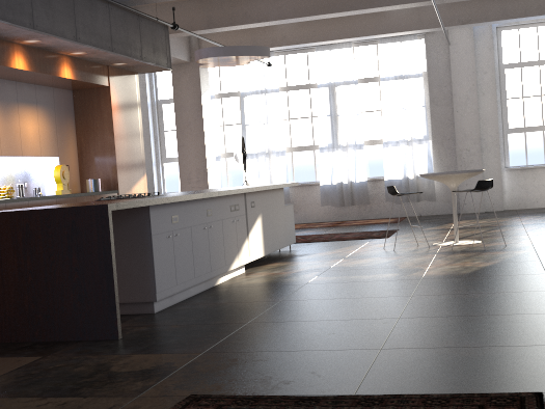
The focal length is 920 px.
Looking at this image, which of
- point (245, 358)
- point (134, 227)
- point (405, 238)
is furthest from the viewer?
point (405, 238)

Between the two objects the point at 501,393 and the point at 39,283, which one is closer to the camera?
the point at 501,393

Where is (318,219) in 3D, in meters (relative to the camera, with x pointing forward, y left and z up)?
(20.04, -0.98, -0.33)

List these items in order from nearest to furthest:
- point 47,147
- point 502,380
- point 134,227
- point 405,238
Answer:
1. point 502,380
2. point 134,227
3. point 47,147
4. point 405,238

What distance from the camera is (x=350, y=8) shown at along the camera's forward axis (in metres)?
14.1

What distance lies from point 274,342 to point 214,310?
5.53 ft

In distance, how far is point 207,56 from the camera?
1186 cm

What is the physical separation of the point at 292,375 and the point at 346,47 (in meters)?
15.5

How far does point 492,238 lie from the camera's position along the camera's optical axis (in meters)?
12.6

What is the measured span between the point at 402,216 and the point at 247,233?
9617 millimetres

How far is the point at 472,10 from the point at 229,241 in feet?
28.3

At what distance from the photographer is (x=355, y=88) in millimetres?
19693

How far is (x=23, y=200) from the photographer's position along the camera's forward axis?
970cm

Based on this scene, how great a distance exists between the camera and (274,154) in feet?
66.1

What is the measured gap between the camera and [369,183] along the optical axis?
19.7 m

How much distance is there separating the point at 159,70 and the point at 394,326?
789 centimetres

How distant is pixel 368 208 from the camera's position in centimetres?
1977

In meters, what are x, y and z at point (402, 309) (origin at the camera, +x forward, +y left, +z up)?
(6.88, -0.96, -0.78)

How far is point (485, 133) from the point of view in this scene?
62.9 ft

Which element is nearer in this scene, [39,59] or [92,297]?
[92,297]

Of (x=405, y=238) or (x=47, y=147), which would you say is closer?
(x=47, y=147)

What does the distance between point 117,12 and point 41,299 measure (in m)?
5.74

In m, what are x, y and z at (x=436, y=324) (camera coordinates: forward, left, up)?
(6.16, -1.09, -0.80)
